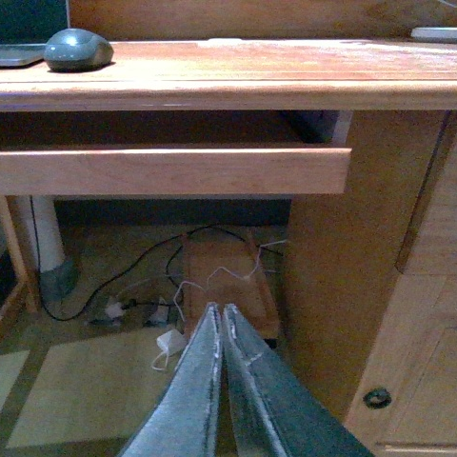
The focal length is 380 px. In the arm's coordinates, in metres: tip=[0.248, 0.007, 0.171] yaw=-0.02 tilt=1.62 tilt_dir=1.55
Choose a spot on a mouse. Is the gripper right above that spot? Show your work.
Mouse: pixel (75, 49)
Going straight down, the gripper lands at: (216, 318)
Error right in the image ≈ -0.123 m
Error up in the image ≈ 0.361 m
Image right, in the arm's axes = (cos(yaw), sin(yaw)) = (cos(-0.02), sin(-0.02)) = (1.000, -0.020)
Image up, in the arm's axes = (-sin(yaw), cos(yaw)) = (0.020, 1.000)
Move = error right × image right + error up × image up = -0.123 × (1.000, -0.020) + 0.361 × (0.020, 1.000) = (-0.116, 0.363) m
Goal = tip + move = (0.248, 0.007) + (-0.116, 0.363) = (0.132, 0.370) m
Distance to move = √((-0.116)² + 0.363²) = 0.381 m
Lined up (within 0.02 m)? 0.381 ≥ 0.02, so no
